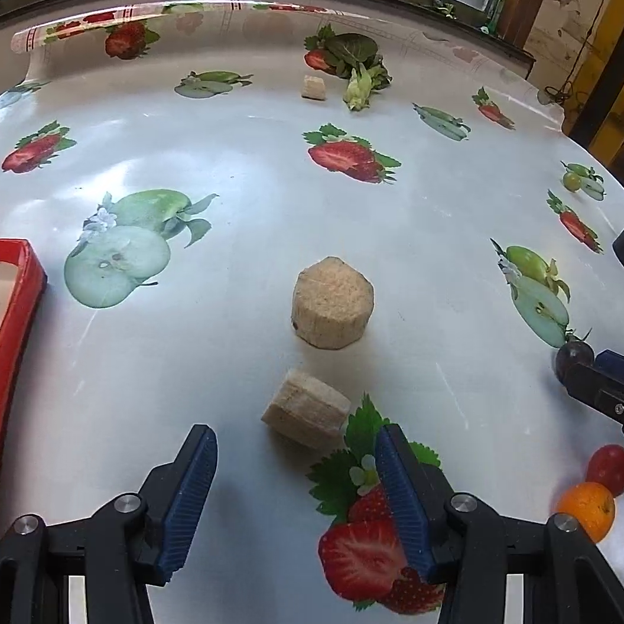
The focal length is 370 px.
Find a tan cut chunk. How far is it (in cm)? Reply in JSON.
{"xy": [334, 299], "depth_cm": 14.6}
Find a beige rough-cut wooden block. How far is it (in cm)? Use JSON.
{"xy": [314, 88], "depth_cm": 30.7}
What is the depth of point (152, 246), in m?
0.183
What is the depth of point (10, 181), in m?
0.201
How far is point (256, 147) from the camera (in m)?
0.247
